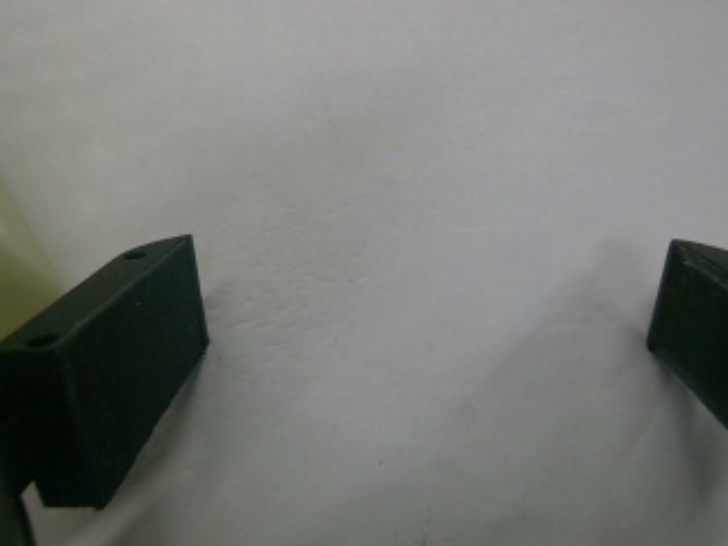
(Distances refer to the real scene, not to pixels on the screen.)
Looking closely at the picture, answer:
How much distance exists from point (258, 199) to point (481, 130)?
0.179ft

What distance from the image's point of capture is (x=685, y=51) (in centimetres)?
12.7

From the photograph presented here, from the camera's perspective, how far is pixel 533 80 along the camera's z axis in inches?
4.84

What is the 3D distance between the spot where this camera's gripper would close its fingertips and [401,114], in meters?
0.046

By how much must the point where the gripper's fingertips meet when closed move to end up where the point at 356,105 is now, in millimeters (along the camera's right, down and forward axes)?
(-19, -47, 8)

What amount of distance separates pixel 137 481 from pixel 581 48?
0.466 ft

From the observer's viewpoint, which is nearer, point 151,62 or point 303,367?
point 303,367

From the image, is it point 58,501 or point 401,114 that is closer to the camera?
point 58,501

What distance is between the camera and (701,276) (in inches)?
2.91

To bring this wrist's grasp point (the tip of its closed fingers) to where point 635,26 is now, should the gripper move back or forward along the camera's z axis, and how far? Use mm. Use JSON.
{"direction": "forward", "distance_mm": 20}

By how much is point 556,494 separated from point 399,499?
1.05 inches

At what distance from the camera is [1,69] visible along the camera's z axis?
5.01 inches

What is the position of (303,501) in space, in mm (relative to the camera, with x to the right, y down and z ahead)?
(-10, 38, 82)

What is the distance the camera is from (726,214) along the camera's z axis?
10.5 cm

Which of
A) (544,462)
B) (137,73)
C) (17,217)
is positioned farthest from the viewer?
(137,73)

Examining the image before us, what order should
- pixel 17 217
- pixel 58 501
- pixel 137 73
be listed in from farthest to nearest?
pixel 137 73, pixel 17 217, pixel 58 501

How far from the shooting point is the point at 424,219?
106mm

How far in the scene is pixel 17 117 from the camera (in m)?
0.121

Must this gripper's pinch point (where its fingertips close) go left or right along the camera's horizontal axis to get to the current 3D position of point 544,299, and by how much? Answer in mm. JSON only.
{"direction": "right", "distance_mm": 19}

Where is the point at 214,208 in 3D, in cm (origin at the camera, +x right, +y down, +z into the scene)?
(-3.2, -1.4, 10.8)

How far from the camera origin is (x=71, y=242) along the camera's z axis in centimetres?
10.5

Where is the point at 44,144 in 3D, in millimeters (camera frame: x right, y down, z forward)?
(-73, -30, 117)

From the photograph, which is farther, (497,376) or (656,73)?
(656,73)

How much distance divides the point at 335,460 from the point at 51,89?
0.112 metres

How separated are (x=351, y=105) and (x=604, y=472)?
95 millimetres

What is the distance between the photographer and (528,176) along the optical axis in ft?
0.362

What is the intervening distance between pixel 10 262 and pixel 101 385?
0.035m
